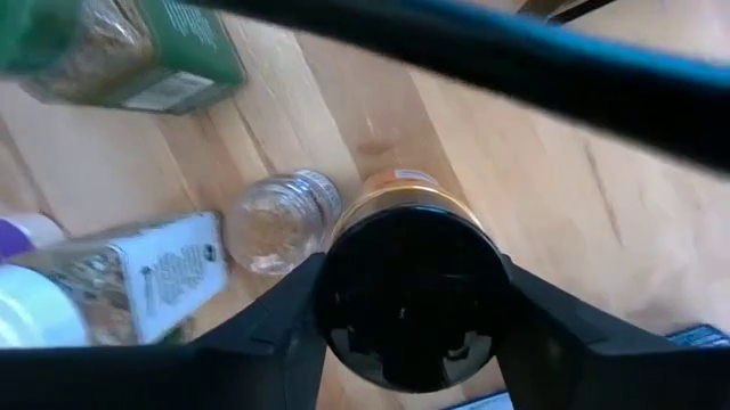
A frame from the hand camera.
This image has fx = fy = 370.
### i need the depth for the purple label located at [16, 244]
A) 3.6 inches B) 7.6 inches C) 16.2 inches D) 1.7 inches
B

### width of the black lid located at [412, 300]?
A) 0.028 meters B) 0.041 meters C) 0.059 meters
B

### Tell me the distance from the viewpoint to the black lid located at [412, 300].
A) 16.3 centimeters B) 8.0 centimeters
B

